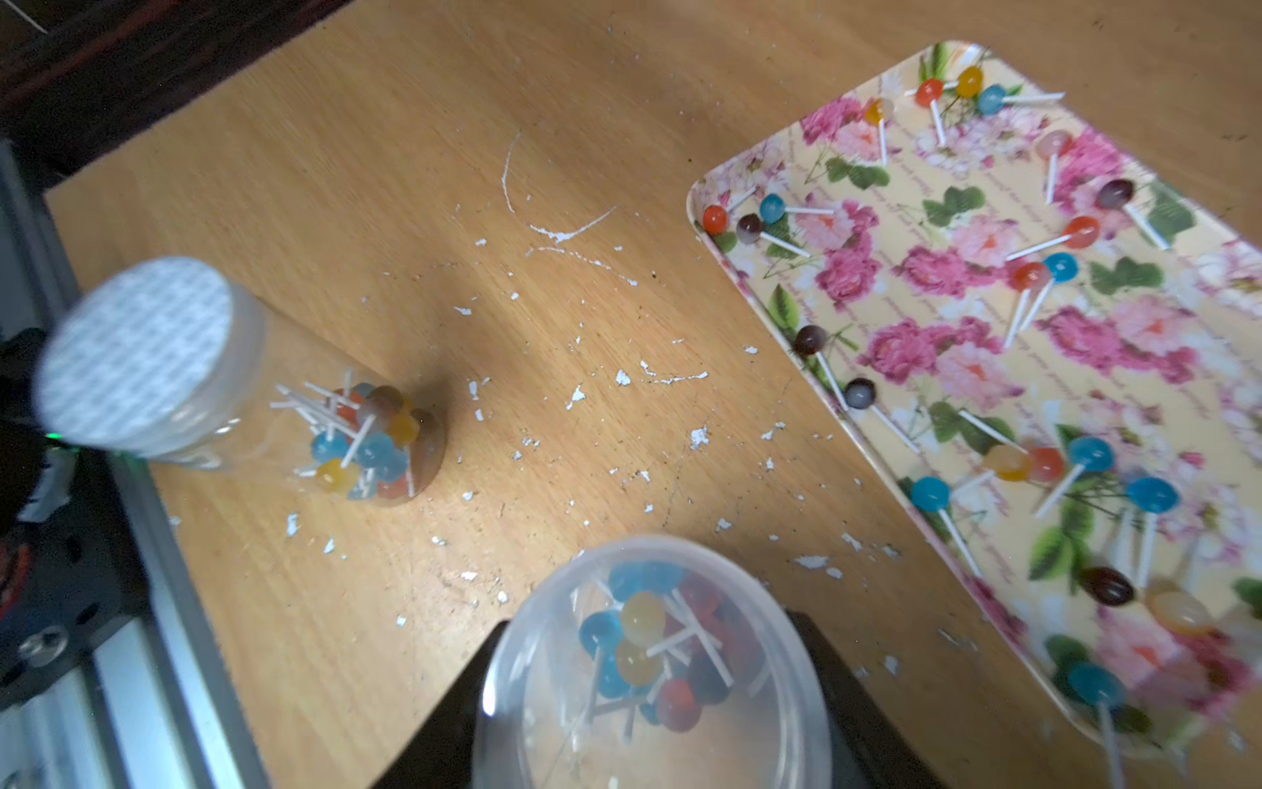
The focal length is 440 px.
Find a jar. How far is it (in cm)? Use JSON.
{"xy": [177, 373], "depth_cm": 11.6}
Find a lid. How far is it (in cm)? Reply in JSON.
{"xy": [133, 352], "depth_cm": 11.8}
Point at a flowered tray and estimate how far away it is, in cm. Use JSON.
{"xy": [1132, 365], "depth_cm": 20.9}
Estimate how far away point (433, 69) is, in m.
0.336
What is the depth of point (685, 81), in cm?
30.7
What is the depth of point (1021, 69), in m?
0.284
